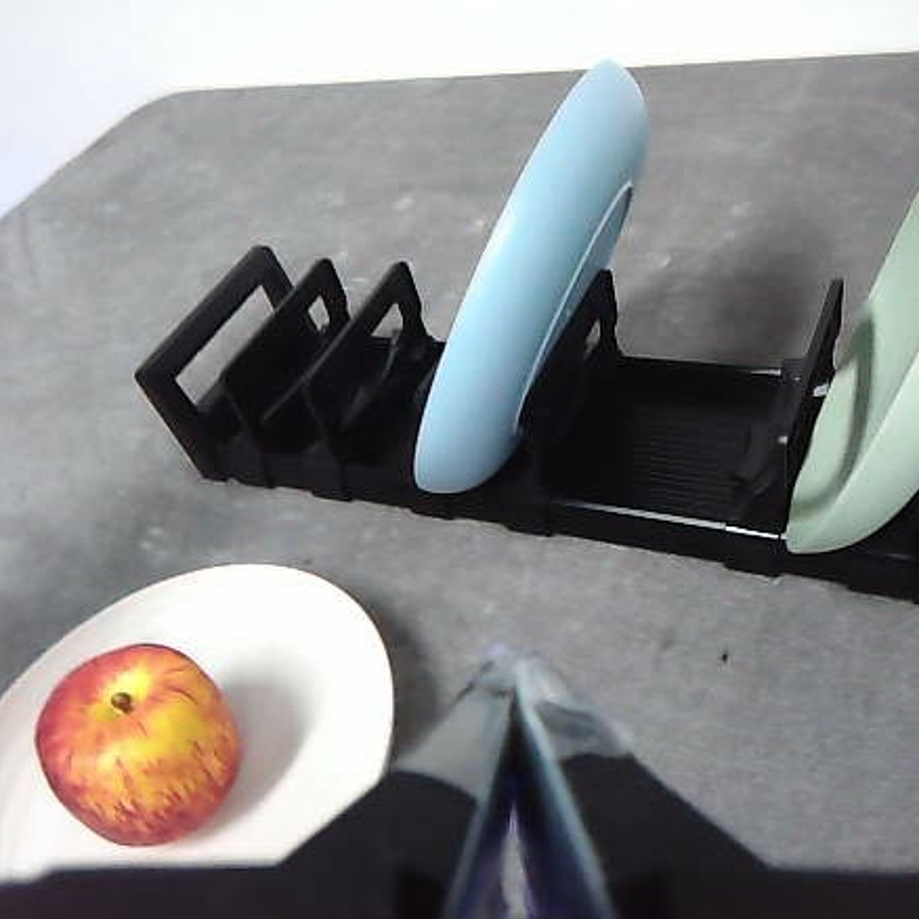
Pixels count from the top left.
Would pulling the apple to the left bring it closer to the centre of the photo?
no

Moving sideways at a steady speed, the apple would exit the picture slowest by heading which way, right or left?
right

